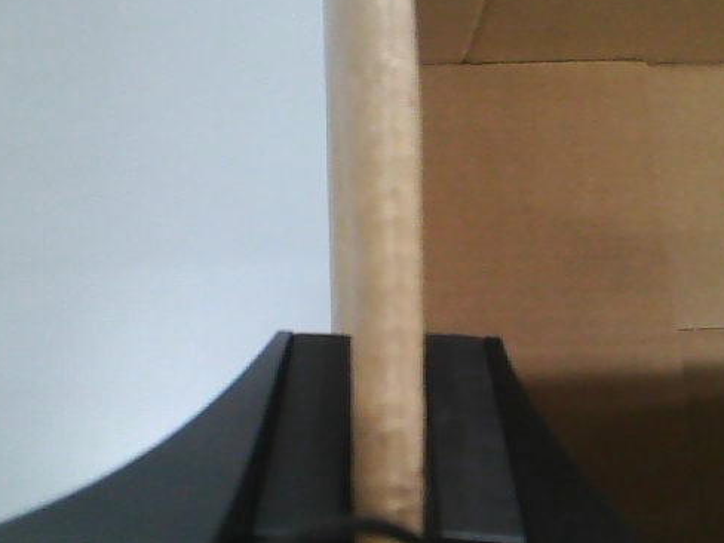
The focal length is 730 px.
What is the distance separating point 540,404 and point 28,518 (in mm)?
279

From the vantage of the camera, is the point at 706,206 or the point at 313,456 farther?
the point at 706,206

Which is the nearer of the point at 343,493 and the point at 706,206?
the point at 343,493

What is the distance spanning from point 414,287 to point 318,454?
0.023m

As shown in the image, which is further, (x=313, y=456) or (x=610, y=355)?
(x=610, y=355)

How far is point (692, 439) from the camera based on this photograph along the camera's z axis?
0.334 meters

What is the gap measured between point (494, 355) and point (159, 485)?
0.164 ft

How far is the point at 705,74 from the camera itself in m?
0.350

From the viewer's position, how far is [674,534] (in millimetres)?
322

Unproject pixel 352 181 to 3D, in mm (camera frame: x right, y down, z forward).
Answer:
(-1, -12, 94)

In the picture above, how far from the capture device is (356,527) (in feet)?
0.260

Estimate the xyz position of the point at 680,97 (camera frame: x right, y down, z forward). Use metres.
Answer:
(0.155, -0.085, 0.354)

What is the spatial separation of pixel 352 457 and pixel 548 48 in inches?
10.53

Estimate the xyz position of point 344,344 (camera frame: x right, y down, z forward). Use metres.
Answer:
(-0.002, 0.010, 0.104)

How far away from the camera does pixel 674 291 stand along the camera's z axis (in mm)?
341

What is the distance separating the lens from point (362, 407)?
8.8cm

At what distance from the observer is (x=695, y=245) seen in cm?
34.6

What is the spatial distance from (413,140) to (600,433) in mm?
273

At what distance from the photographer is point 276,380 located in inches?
3.92

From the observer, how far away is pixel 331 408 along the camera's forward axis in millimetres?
95
